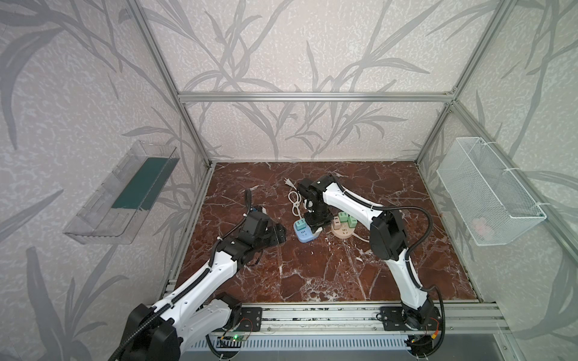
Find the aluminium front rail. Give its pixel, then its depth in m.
(471, 318), 0.769 m
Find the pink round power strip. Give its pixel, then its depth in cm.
(345, 231), 93.9 cm
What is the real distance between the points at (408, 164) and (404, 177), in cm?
11.3
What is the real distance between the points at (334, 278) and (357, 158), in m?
0.70
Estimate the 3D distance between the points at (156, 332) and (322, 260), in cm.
60.2
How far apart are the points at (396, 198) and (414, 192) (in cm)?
10.8
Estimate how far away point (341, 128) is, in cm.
113.1
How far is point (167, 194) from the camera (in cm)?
93.0
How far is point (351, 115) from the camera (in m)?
1.07
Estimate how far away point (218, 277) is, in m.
0.51
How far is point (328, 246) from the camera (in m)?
0.92
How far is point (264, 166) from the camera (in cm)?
122.4
